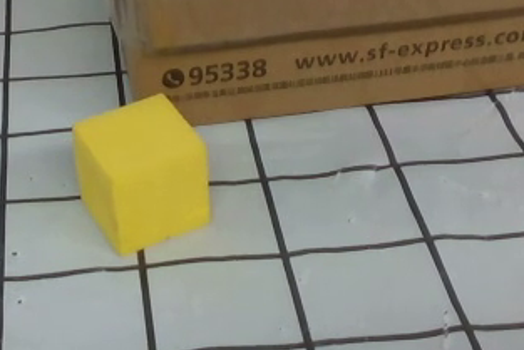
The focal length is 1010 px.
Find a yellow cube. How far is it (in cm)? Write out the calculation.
Position in the image: (141, 173)
Endpoints: (121, 108), (167, 237)
Size in the image = √((167 − 121)² + (237 − 108)²) = 137 px
Physical size ≈ 4.9 cm
Depth = focal length × physical size ÷ size in the image = 1010 × 4.9 ÷ 137 = 36.1 cm
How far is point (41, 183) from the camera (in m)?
0.389
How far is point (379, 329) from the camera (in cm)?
32.1
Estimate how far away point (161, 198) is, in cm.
34.4
